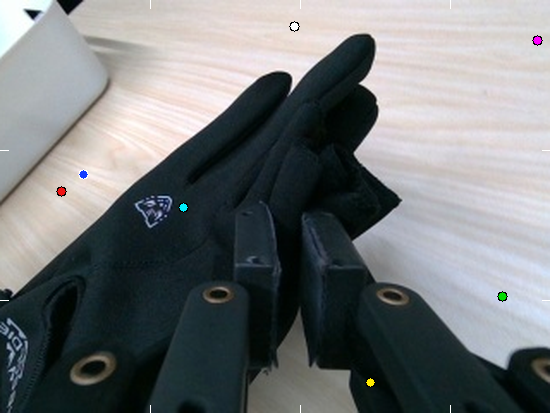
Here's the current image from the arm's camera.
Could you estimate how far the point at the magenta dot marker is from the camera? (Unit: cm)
26
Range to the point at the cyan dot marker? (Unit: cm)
13
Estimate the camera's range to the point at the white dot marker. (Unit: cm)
35
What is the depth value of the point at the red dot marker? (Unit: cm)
33
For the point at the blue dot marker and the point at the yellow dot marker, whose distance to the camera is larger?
point at the blue dot marker
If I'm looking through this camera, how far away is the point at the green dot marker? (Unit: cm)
18
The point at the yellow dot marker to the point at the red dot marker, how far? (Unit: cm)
34
